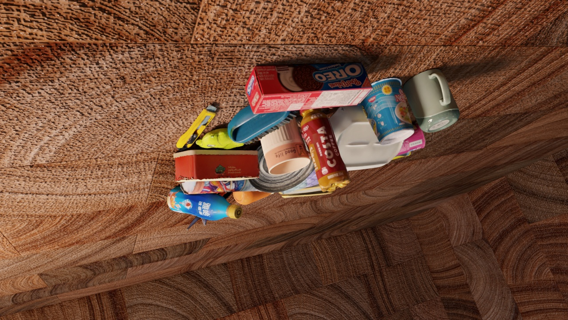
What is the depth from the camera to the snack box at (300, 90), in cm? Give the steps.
Opposite edges: (244, 90), (370, 85)
Real size across the view: about 20.8 cm
Apparent size = sqrt((370 - 244)^2 + (90 - 85)^2) = 126 px
Focal length: about 410 px
Distance = focal length * real size / apparent size = 410 * 20.8 / 126 = 67.7 cm
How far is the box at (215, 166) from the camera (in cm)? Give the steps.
Opposite edges: (175, 166), (258, 163)
Real size across the view: about 17.5 cm
Apparent size = sqrt((258 - 175)^2 + (166 - 163)^2) = 83 px
Distance = focal length * real size / apparent size = 410 * 17.5 / 83 = 86.4 cm
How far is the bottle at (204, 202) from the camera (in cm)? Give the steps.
Opposite edges: (167, 198), (242, 212)
Real size across the view: about 18.3 cm
Apparent size = sqrt((242 - 167)^2 + (212 - 198)^2) = 76 px
Distance = focal length * real size / apparent size = 410 * 18.3 / 76 = 98.7 cm
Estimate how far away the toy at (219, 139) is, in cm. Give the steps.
Opposite edges: (195, 143), (243, 143)
Real size across the view: about 9.4 cm
Apparent size = 243 - 195 = 48 px
Distance = focal length * real size / apparent size = 410 * 9.4 / 48 = 80.3 cm
